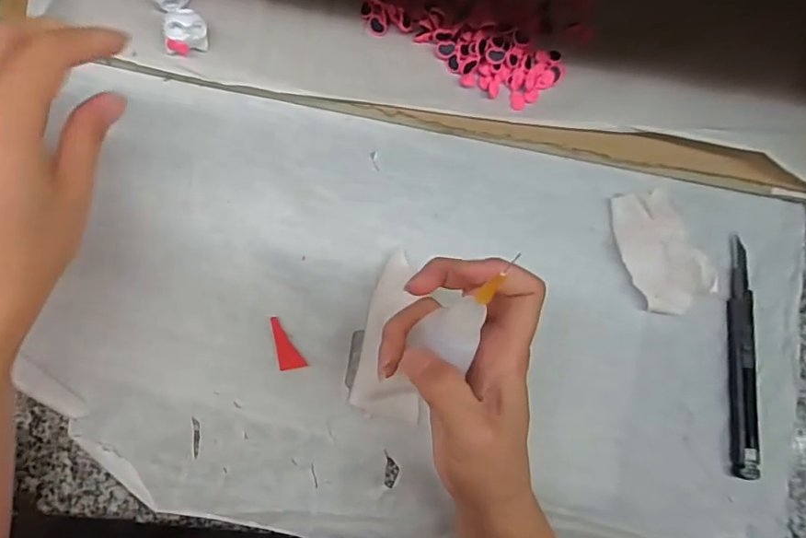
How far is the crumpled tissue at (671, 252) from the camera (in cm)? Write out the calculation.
Edge pixels: (618, 195), (684, 312)
Real size ~ 8.9 cm
Apparent size = sqrt((684 - 618)**2 + (312 - 195)**2) = 134 px
Focal length ~ 520 px
Distance = focal length * real size / apparent size = 520 * 8.9 / 134 = 34.5 cm
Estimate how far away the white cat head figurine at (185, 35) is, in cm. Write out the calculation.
Edge pixels: (185, 8), (185, 56)
Real size ~ 2.8 cm
Apparent size = 56 - 8 = 48 px
Distance = focal length * real size / apparent size = 520 * 2.8 / 48 = 30.3 cm
